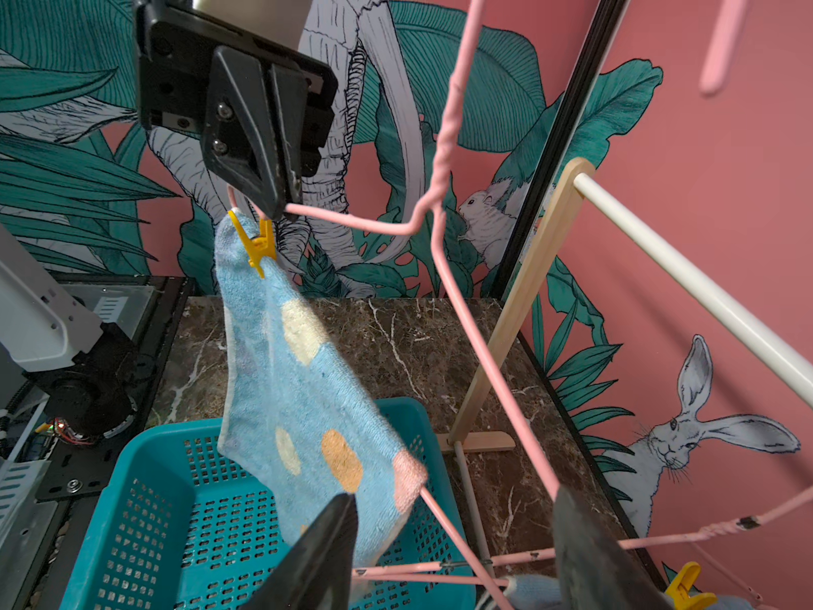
Q: When laying out callouts, which side of the yellow clothespin near x=252, y=240, left or right, is farther from the gripper?
A. right B. left
A: B
Q: Would shifting the gripper to the left, as the camera sees it, shrink its sideways misalignment with the yellow clothespin near x=252, y=240?
A. yes B. no
A: A
